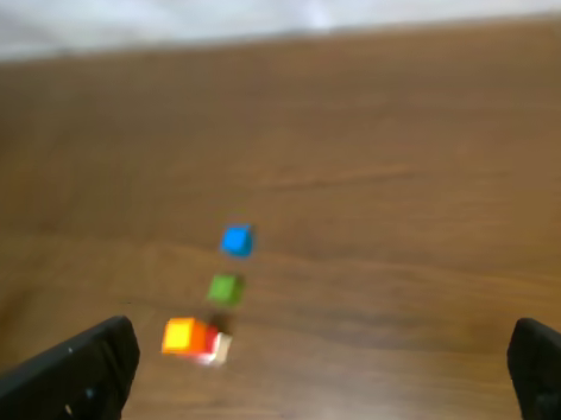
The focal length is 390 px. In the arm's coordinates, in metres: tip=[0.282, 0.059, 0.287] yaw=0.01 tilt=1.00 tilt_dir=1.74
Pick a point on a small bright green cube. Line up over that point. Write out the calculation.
Small bright green cube: pixel (225, 291)
Spot straight below the gripper: (396, 401)
Gap right in the image ≈ -0.183 m
Gap up in the image ≈ 0.111 m
Image right, in the arm's axes = (cos(yaw), sin(yaw)) = (cos(0.01), sin(0.01)) = (1.000, 0.010)
Image up, in the arm's axes = (-sin(yaw), cos(yaw)) = (-0.010, 1.000)
Move = gap right × image right + gap up × image up = -0.183 × (1.000, 0.010) + 0.111 × (-0.010, 1.000) = (-0.184, 0.109) m
Target = tip + move = (0.282, 0.059) + (-0.184, 0.109) = (0.098, 0.168) m
Distance to move = √((-0.184)² + 0.109²) = 0.214 m
Lined up before moving (within 0.02 m)? 0.214 ≥ 0.02, so no
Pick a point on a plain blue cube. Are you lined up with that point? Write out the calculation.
Plain blue cube: pixel (235, 241)
Spot straight below the gripper: (396, 401)
Gap right in the image ≈ -0.168 m
Gap up in the image ≈ 0.162 m
Image right, in the arm's axes = (cos(yaw), sin(yaw)) = (cos(0.01), sin(0.01)) = (1.000, 0.010)
Image up, in the arm's axes = (-sin(yaw), cos(yaw)) = (-0.010, 1.000)
Move = gap right × image right + gap up × image up = -0.168 × (1.000, 0.010) + 0.162 × (-0.010, 1.000) = (-0.170, 0.160) m
Target = tip + move = (0.282, 0.059) + (-0.170, 0.160) = (0.112, 0.219) m
Distance to move = √((-0.170)² + 0.160²) = 0.233 m
Lined up (within 0.02 m)? 0.233 ≥ 0.02, so no
